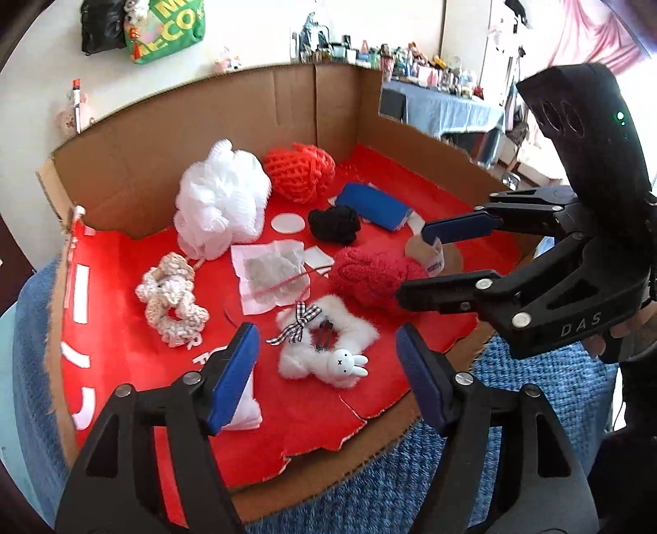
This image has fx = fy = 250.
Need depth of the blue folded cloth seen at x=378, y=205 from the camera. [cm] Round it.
Around 24 cm.
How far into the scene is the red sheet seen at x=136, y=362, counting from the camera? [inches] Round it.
It's roughly 5 in from the lens.
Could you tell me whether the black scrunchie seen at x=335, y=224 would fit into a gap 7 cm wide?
Yes.
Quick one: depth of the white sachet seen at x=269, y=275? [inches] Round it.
Looks like 7 in.
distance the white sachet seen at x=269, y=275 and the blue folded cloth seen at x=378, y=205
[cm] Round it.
Roughly 13 cm.
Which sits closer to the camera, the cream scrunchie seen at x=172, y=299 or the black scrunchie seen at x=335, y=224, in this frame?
Should be the cream scrunchie.
